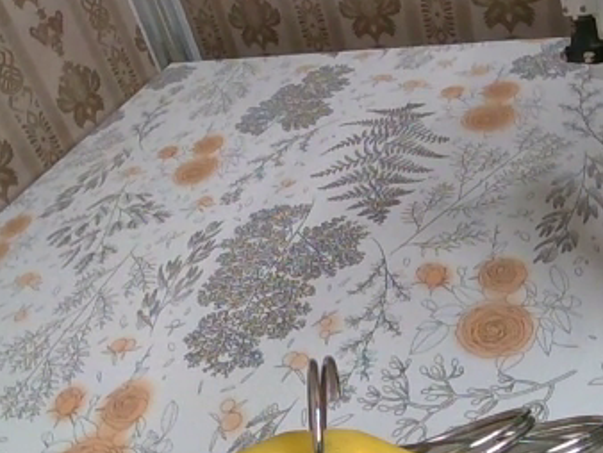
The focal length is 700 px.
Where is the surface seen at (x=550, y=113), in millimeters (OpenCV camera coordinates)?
(183, -83, 506)

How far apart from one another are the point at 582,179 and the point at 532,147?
53 millimetres

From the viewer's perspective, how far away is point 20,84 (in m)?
0.675

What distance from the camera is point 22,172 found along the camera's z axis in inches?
26.85

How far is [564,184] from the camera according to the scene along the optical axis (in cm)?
43.7

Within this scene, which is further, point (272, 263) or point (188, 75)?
point (188, 75)

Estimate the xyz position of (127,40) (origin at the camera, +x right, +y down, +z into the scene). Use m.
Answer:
(-0.202, -0.216, 0.801)

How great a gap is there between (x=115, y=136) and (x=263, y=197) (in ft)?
0.767

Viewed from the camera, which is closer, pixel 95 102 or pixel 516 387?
pixel 516 387

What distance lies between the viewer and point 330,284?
16.56 inches

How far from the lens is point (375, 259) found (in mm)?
428

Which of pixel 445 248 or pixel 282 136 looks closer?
pixel 445 248

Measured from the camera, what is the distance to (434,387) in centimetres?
33.9

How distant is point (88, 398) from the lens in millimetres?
397

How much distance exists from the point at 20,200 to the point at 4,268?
106 millimetres

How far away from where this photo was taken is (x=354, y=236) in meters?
0.452

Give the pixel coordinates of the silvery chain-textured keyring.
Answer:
[582,452]

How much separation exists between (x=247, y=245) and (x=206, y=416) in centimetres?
14.3
